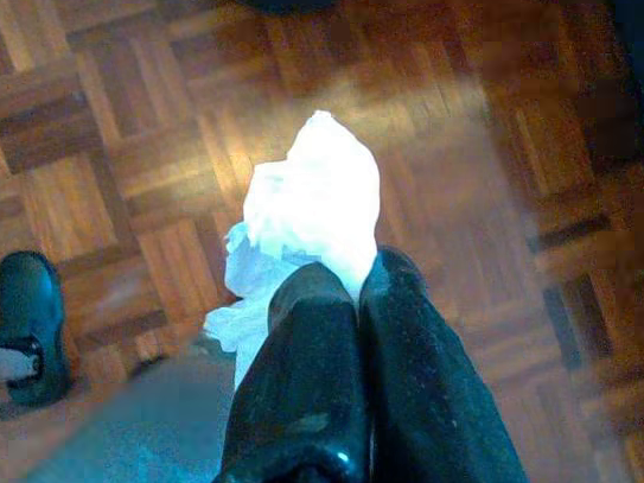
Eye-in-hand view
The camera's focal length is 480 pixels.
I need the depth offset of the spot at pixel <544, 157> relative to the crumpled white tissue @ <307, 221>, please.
~63.3 cm

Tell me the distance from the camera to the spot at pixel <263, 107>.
~66.5 cm

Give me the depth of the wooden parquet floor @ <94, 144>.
~66.7 cm

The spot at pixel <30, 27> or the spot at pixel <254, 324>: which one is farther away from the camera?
the spot at pixel <30, 27>

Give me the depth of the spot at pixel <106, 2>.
~64.5 cm

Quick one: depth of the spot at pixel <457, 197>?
~71.4 cm

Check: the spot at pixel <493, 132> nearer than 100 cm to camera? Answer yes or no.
yes

